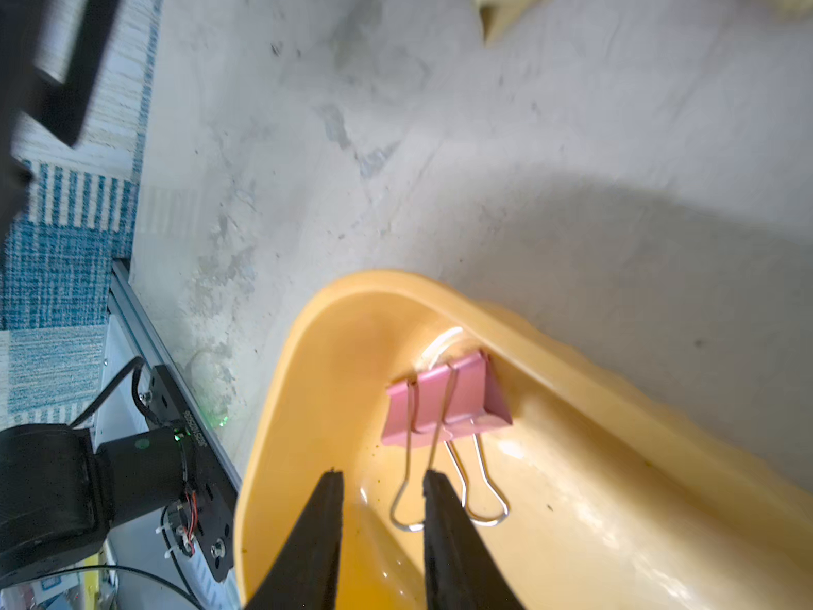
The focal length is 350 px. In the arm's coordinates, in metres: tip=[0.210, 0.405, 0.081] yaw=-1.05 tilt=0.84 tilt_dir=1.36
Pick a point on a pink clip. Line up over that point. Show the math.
Pink clip: at (478, 409)
Going straight down, the gripper lands at: (479, 438)
Offset right in the image ≈ 0.009 m
Offset up in the image ≈ 0.016 m
Image right, in the arm's axes = (cos(yaw), sin(yaw)) = (cos(-1.05), sin(-1.05)) = (0.498, -0.867)
Image up, in the arm's axes = (-sin(yaw), cos(yaw)) = (0.867, 0.498)
Move = offset right * image right + offset up * image up = 0.009 * (0.498, -0.867) + 0.016 * (0.867, 0.498) = (0.018, 0.000) m
New position = tip + move = (0.210, 0.405) + (0.018, 0.000) = (0.228, 0.405) m
Distance to move = sqrt(0.018^2 + 0.000^2) = 0.018 m
Already lined up (within 0.02 m)? 0.018 < 0.02, so yes
